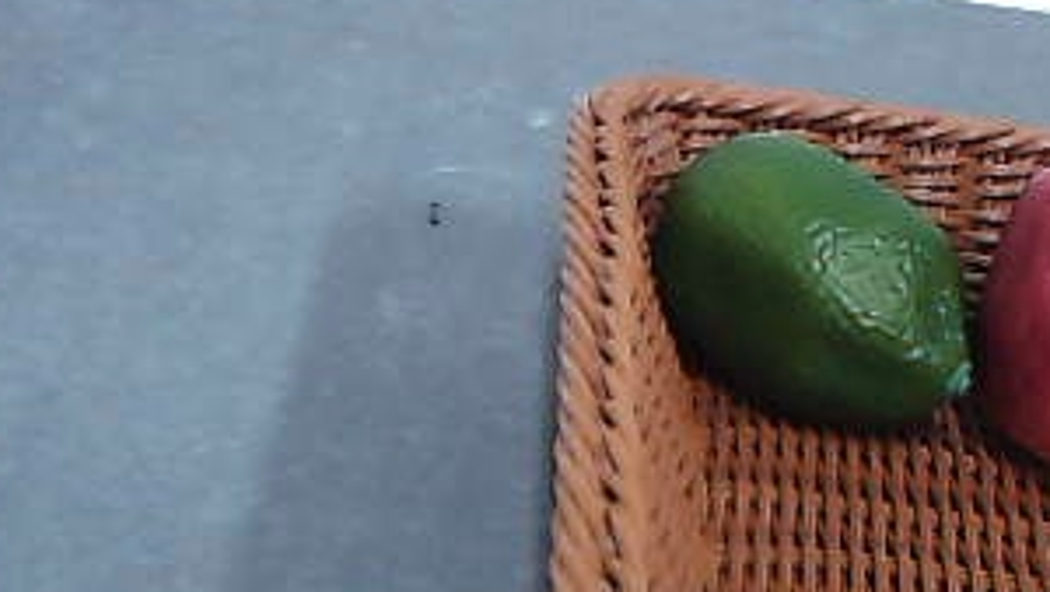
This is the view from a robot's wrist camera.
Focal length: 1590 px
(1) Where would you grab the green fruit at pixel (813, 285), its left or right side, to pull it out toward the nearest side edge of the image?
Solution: right
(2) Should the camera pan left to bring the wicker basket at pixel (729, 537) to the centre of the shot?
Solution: no
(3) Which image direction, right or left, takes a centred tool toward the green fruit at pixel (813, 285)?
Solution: right
